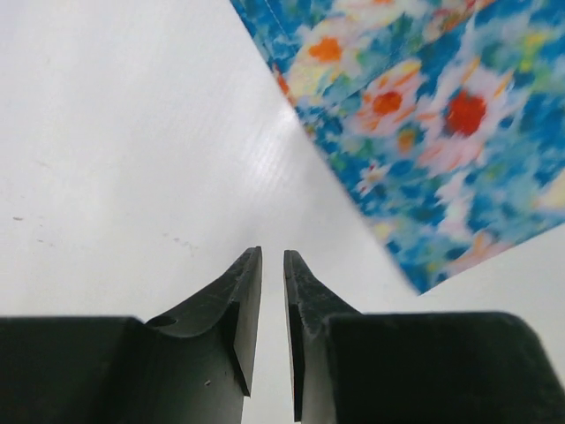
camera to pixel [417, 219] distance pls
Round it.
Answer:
About 20 centimetres from the camera.
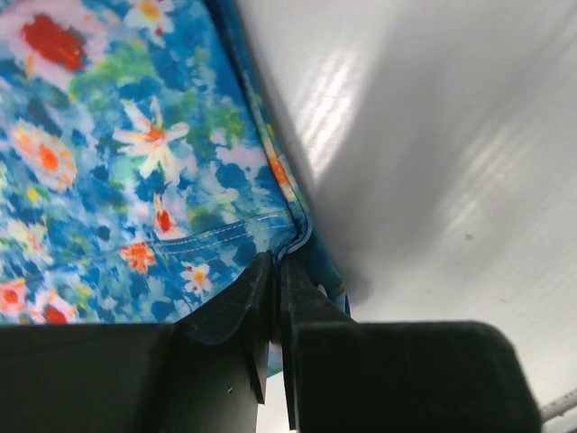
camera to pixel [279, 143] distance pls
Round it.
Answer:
About 14 centimetres from the camera.
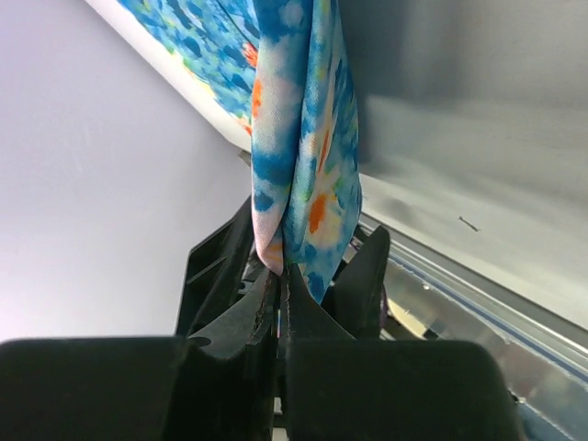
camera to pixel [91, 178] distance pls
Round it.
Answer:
About 65 centimetres from the camera.
